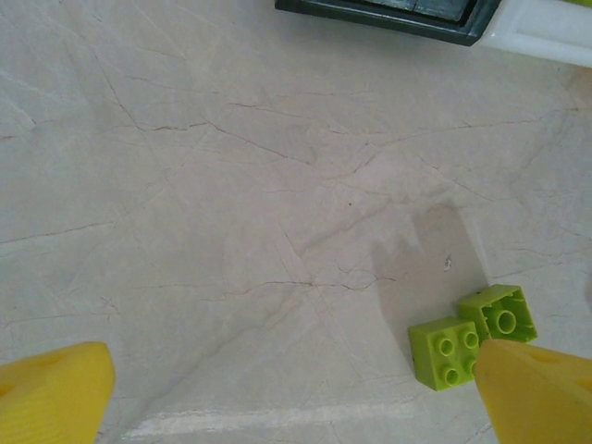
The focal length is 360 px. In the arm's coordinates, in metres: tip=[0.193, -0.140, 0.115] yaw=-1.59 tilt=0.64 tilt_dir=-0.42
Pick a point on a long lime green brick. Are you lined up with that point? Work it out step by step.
Long lime green brick: at (445, 344)
Going straight down, the gripper lands at: (238, 316)
Gap right in the picture ≈ 0.109 m
Gap up in the picture ≈ -0.017 m
Picture right, in the arm's axes = (cos(yaw), sin(yaw)) = (cos(-1.59), sin(-1.59)) = (-0.019, -1.000)
Picture up, in the arm's axes = (-sin(yaw), cos(yaw)) = (1.000, -0.019)
Move = gap right * picture right + gap up * picture up = 0.109 * (-0.019, -1.000) + (-0.017) * (1.000, -0.019) = (-0.019, -0.109) m
Goal = tip + move = (0.193, -0.140) + (-0.019, -0.109) = (0.174, -0.249) m
Length of the move = sqrt((-0.019)^2 + (-0.109)^2) = 0.111 m
Lined up (within 0.02 m)? 0.111 >= 0.02, so no
